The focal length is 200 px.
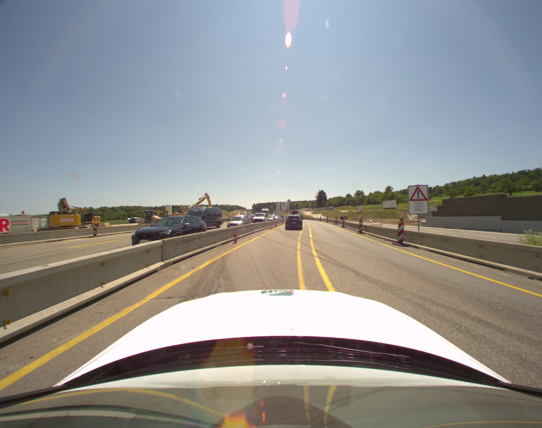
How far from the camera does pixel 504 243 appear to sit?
5745 millimetres

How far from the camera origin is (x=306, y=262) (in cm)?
650

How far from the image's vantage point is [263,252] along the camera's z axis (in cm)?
807

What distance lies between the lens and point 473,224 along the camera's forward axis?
101 feet

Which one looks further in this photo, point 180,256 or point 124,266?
point 180,256

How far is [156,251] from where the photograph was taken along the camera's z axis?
5.63m

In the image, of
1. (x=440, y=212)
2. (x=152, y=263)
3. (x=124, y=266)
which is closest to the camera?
(x=124, y=266)

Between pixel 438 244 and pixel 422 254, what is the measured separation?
47.8 inches

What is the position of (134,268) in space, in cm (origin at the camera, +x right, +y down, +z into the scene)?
(-330, 129, 478)

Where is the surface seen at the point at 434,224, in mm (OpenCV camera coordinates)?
(29011, 2061, 36887)

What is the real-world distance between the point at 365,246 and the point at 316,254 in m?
3.44

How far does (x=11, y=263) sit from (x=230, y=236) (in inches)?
323

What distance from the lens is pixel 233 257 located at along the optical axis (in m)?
7.11

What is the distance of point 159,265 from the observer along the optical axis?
5.58 m

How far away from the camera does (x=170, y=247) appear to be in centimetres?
629

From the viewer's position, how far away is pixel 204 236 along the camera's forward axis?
8657 millimetres

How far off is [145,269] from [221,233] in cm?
554

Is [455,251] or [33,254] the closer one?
[455,251]

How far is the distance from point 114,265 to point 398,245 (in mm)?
11684

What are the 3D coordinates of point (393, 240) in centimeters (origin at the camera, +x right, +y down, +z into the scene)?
(711, 163, 1213)

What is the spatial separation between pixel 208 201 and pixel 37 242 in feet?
127

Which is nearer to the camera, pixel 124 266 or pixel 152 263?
pixel 124 266

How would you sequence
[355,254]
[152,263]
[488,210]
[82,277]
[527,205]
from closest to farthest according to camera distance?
[82,277], [152,263], [355,254], [527,205], [488,210]
